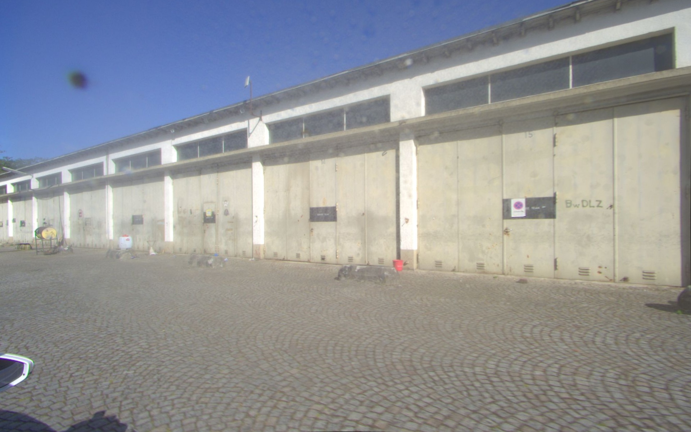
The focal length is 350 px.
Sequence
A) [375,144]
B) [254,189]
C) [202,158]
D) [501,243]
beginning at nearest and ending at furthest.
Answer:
1. [501,243]
2. [375,144]
3. [254,189]
4. [202,158]

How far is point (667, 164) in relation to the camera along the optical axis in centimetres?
686

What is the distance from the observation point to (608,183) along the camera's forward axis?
7375mm

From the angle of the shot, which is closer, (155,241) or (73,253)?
(155,241)

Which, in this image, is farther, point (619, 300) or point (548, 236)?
point (548, 236)

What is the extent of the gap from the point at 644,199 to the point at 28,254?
23.9 m

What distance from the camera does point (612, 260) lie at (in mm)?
7346

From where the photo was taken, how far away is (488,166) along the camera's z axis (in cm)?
868

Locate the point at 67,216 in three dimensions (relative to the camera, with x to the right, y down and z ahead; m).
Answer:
(-18.30, -0.38, 23.19)

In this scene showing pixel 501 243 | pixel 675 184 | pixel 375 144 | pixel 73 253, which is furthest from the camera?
pixel 73 253

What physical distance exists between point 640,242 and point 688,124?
2.29m

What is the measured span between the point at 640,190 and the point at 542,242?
2017 mm

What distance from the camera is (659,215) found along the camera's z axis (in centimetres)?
694

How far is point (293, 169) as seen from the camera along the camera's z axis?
12.3m

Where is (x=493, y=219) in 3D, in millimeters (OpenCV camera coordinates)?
(3607, -69, 8623)

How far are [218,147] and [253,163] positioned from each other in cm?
252

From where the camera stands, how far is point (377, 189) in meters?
10.4

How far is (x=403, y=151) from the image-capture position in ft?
32.2

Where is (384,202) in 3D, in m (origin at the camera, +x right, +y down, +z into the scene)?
(1.12, -0.56, 10.31)

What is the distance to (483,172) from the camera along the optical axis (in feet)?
28.7

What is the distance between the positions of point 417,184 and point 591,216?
4038 millimetres

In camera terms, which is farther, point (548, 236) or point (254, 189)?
point (254, 189)

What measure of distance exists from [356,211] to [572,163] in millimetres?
5639
